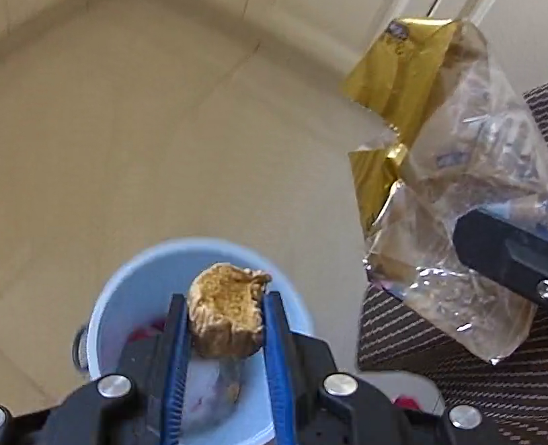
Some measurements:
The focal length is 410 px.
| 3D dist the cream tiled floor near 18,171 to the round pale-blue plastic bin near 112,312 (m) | 0.47 |
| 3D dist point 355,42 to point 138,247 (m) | 0.67 |
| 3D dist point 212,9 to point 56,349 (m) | 0.92 |
